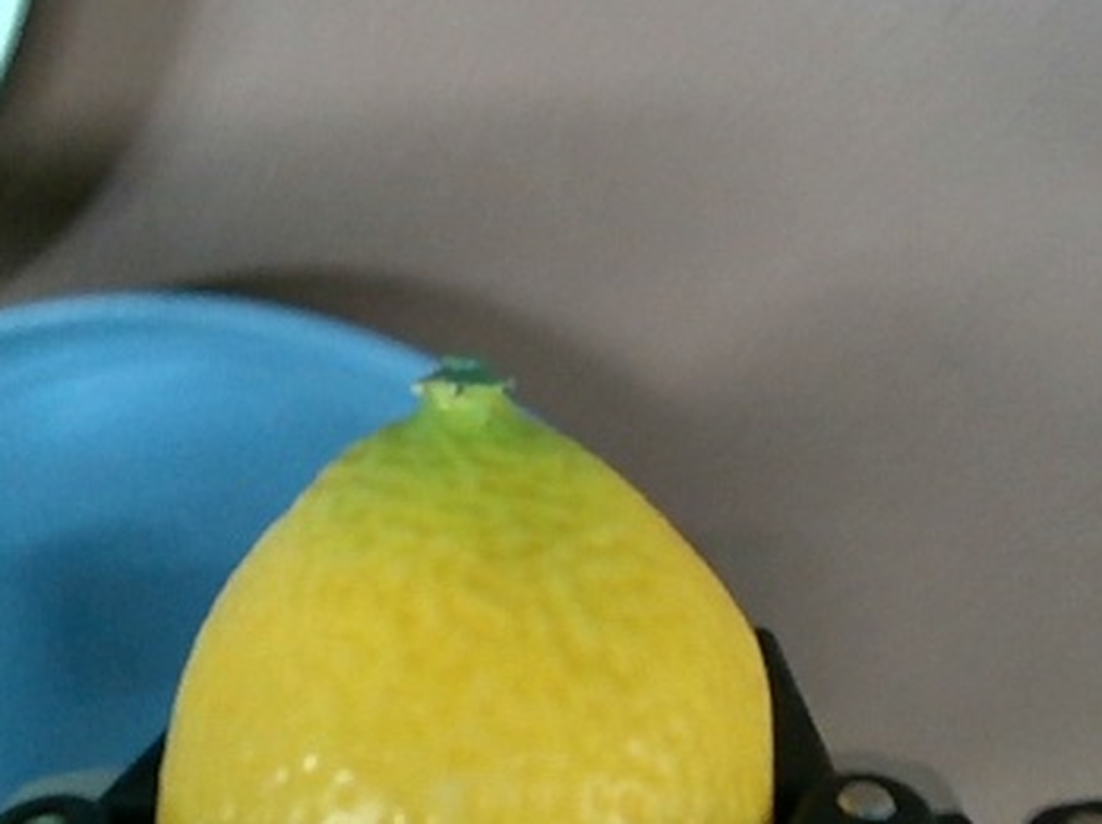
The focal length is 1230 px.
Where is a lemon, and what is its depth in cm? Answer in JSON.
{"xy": [472, 724], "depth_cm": 9.8}
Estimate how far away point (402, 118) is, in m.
0.202
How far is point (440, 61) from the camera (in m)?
0.200
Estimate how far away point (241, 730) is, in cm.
10.3
